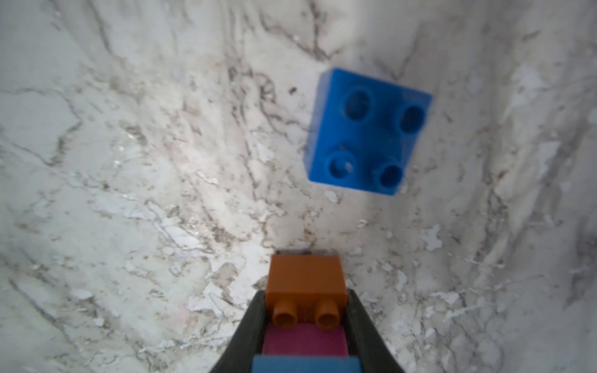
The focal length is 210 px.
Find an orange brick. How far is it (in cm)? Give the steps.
Pixel: (305, 290)
Edge pixels: (266, 290), (347, 292)
Size in pixels = √((347 - 266)² + (292 - 290)²) = 81 px
Real size ≈ 3.0 cm
Distance from the camera = focal length × real size / size in pixels = 210 × 3.0 / 81 = 7.8 cm
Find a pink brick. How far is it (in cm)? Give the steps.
Pixel: (303, 341)
Edge pixels: (264, 338), (346, 340)
Size in pixels = √((346 - 264)² + (340 - 338)²) = 82 px
Real size ≈ 2.6 cm
Distance from the camera = focal length × real size / size in pixels = 210 × 2.6 / 82 = 6.7 cm
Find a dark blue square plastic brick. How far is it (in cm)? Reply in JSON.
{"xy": [370, 114], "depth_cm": 5.6}
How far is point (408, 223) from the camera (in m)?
0.100
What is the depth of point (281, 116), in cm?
7.7
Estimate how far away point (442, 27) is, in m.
0.071
